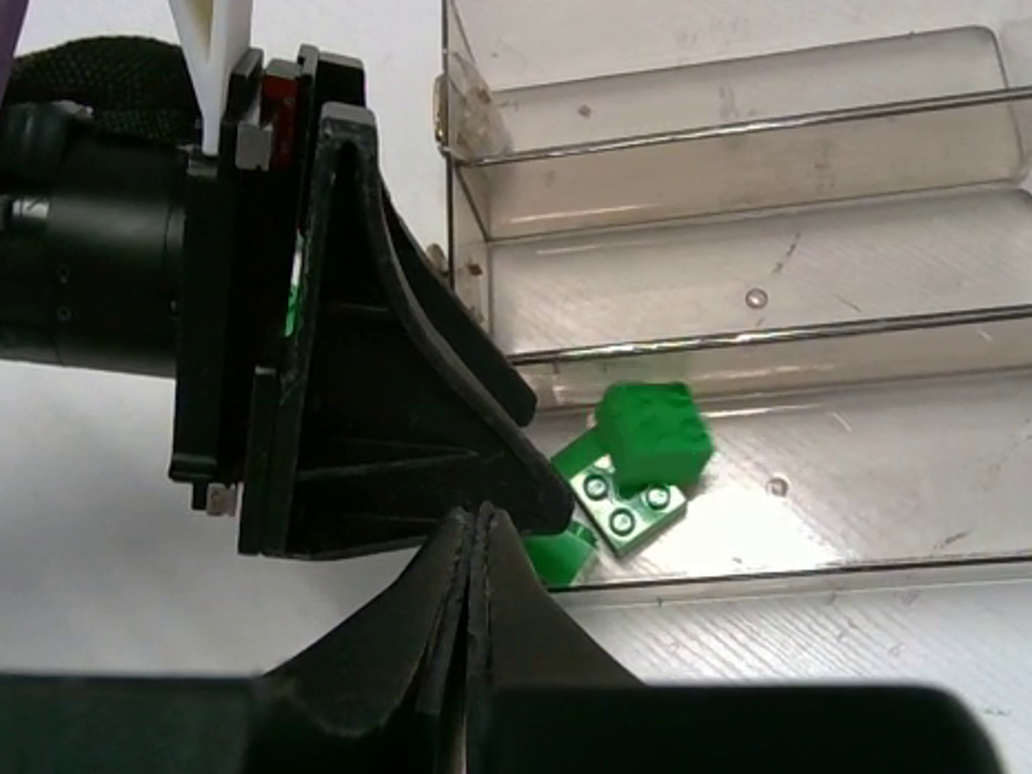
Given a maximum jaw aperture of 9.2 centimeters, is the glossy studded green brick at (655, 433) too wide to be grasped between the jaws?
No.
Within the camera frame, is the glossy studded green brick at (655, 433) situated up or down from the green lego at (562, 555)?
Up.
